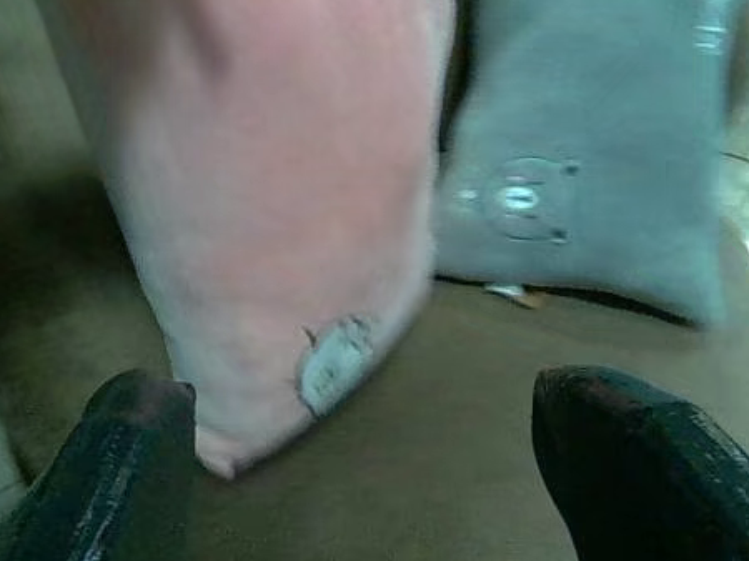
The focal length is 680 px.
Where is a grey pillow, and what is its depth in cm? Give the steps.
Pixel: (580, 178)
Edges: (456, 115), (721, 137)
Size in the image = √((721 - 456)² + (137 - 115)²) = 266 px
True size ≈ 21.6 cm
Distance from the camera = focal length · true size / size in the image = 680 · 21.6 / 266 = 55.2 cm
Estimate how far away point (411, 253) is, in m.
0.444
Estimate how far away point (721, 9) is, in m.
0.552
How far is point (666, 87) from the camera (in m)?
0.540
